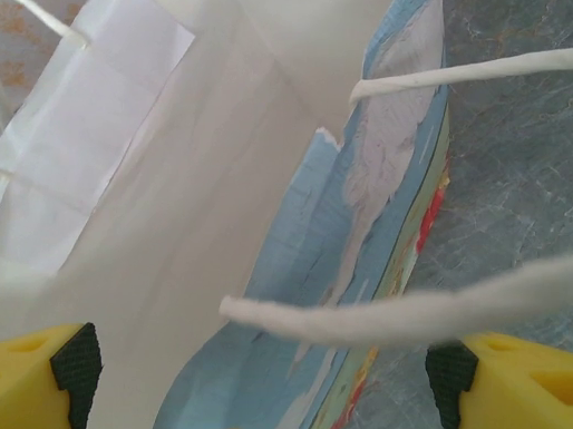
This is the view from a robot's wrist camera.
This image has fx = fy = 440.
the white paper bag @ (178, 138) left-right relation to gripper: left
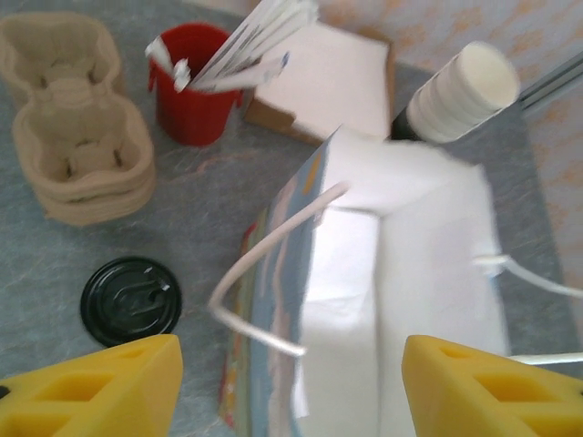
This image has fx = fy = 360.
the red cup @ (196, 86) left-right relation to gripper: left
